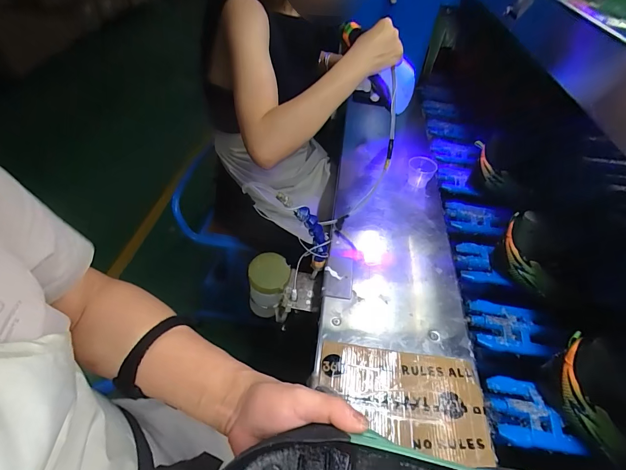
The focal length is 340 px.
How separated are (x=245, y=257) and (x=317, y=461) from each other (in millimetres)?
854

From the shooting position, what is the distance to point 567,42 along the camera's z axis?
0.775 metres

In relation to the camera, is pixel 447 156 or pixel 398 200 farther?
pixel 447 156

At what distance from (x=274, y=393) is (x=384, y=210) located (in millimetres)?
534

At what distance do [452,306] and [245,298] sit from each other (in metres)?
0.728

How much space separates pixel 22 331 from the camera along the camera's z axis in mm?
234

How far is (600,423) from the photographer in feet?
1.475

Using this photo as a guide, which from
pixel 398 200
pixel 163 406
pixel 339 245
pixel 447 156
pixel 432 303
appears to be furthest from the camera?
pixel 447 156

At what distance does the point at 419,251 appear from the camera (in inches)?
26.44

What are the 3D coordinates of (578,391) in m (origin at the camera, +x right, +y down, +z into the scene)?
(0.361, 0.212, 0.464)

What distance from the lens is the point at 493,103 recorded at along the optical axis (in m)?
1.207

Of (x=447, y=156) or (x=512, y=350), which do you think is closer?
(x=512, y=350)

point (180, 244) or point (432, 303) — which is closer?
point (432, 303)

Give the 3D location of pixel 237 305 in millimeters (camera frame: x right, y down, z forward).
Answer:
(-252, 237, 1146)

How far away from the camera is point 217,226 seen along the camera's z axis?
1.219 metres

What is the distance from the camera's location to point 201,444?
0.461 meters

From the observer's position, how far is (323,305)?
57.1cm

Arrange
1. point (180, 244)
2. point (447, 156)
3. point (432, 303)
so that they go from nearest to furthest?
point (432, 303) < point (447, 156) < point (180, 244)

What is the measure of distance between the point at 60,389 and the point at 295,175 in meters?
0.743

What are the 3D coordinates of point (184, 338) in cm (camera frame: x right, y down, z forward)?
(-13.7, 10.9, 36.2)

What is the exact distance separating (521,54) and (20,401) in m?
1.457

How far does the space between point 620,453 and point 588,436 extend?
0.154ft

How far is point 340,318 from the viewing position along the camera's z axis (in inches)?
21.81
